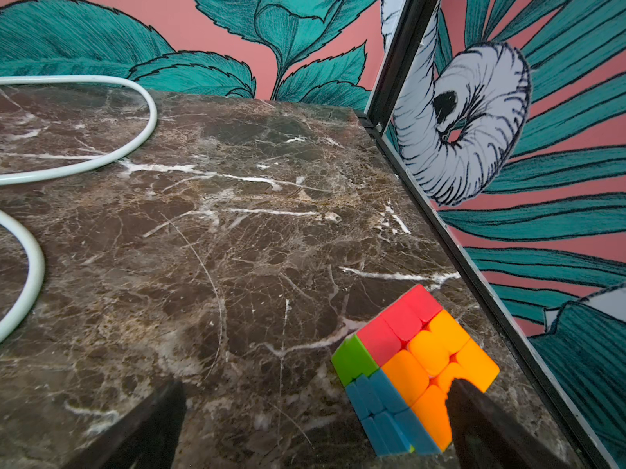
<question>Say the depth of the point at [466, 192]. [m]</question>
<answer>Approximately 0.333 meters.</answer>
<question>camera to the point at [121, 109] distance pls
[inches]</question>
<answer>Roughly 11.8 inches from the viewpoint.</answer>
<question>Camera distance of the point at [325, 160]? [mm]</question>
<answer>The point at [325, 160] sits about 321 millimeters away.</answer>
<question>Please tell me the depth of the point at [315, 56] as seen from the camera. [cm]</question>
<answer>39.9 centimeters or so.</answer>
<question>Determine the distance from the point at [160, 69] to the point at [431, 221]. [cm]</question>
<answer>Just about 39.7 centimeters.</answer>
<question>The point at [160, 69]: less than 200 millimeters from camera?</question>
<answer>Nope.</answer>
